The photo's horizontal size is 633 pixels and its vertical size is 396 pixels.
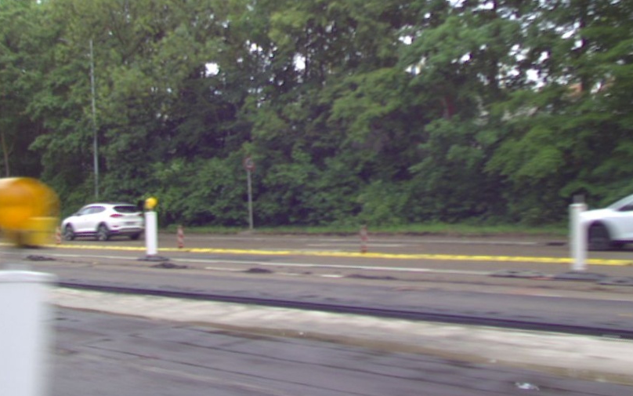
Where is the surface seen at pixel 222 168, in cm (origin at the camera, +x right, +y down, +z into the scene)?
(-411, -126, 3381)

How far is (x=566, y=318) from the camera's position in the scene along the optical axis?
29.6 feet

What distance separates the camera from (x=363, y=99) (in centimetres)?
2965

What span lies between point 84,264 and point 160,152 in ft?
78.0

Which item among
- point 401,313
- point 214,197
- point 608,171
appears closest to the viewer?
point 401,313

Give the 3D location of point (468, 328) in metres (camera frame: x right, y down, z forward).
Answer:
(1.75, 1.46, 9.05)

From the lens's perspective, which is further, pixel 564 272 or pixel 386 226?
pixel 386 226

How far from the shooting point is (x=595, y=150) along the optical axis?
2446 centimetres

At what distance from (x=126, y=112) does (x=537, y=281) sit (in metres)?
25.8

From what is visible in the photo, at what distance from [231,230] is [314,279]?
19.9 meters

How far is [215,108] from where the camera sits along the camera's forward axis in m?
38.2

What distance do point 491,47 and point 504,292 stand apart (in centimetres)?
2076

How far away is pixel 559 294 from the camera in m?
10.8

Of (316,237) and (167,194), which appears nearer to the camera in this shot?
(316,237)

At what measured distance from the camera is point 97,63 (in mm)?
35144

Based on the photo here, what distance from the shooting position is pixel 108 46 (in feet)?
119

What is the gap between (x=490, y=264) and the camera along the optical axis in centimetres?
1605

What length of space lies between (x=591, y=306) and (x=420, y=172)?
62.6ft

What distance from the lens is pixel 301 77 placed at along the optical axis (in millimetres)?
40884

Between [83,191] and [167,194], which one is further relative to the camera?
[83,191]

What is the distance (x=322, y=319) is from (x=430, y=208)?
19.2 meters

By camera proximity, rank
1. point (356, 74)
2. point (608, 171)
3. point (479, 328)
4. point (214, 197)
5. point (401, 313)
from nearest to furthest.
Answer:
point (479, 328) < point (401, 313) < point (608, 171) < point (356, 74) < point (214, 197)

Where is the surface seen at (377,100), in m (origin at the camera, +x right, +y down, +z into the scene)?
(2.29, -3.58, 29.85)
